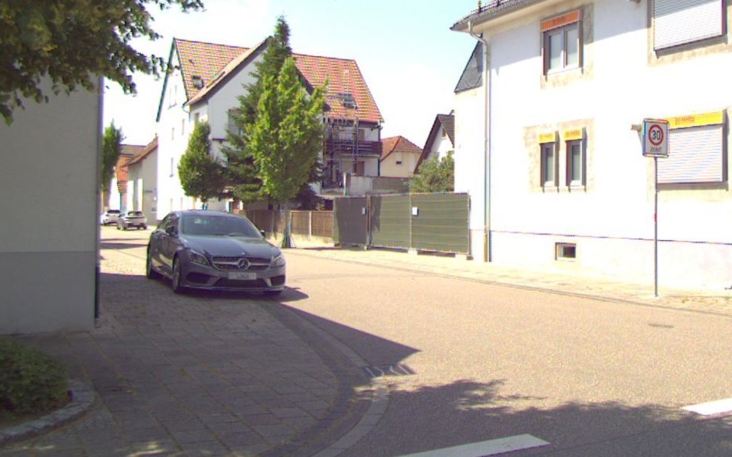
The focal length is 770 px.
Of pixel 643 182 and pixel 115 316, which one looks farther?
pixel 643 182

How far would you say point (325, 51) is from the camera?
6458cm

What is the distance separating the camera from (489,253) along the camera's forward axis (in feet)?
72.3

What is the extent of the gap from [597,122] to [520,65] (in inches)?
135

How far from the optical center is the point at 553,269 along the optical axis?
17534mm

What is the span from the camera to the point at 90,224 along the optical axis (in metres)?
9.35

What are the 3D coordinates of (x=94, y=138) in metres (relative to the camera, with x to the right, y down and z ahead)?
(-3.23, -1.04, 9.35)

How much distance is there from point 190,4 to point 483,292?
797cm

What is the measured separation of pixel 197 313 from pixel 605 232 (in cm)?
1098

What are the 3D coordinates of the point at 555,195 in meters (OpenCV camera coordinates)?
(4.87, -0.82, 19.41)

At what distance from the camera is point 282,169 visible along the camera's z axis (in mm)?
30050

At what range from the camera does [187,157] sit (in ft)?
136

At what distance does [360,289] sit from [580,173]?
7631 millimetres

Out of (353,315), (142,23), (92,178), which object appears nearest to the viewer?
(142,23)

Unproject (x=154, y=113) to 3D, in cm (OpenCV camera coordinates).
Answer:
(-1749, -923, 6451)

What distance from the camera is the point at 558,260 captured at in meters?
19.3

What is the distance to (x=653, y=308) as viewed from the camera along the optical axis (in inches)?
459

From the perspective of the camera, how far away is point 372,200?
28.9 m

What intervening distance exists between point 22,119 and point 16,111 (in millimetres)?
106

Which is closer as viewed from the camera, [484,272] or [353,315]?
[353,315]

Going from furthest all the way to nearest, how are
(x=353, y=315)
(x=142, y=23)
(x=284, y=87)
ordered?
(x=284, y=87), (x=353, y=315), (x=142, y=23)

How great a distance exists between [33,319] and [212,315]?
85.6 inches

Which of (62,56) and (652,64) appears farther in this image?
(652,64)
